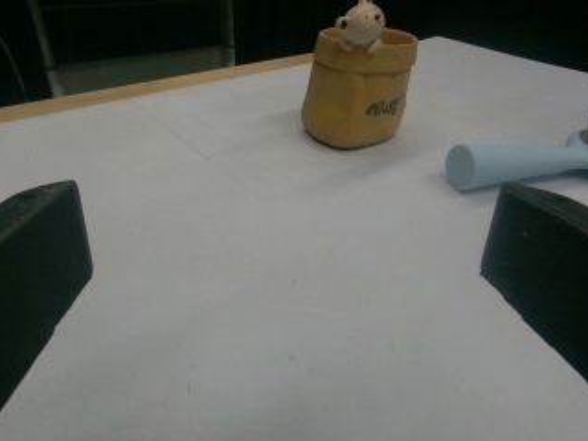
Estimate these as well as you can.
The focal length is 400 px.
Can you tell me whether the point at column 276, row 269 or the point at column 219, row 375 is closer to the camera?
the point at column 219, row 375
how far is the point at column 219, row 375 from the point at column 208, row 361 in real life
8 millimeters
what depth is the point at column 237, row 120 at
357 millimeters
